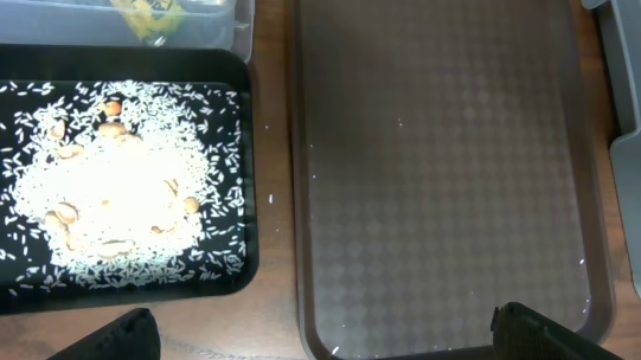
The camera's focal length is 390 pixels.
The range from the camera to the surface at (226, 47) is 12.9 in.
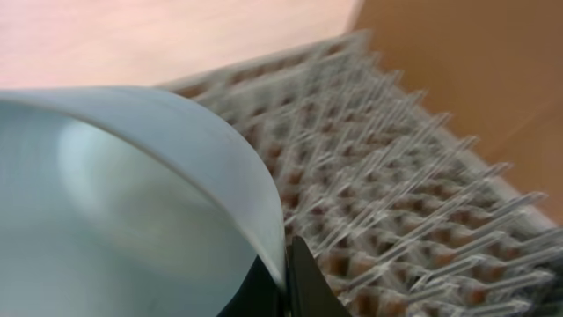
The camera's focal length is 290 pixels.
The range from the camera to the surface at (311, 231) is 14.9 in.
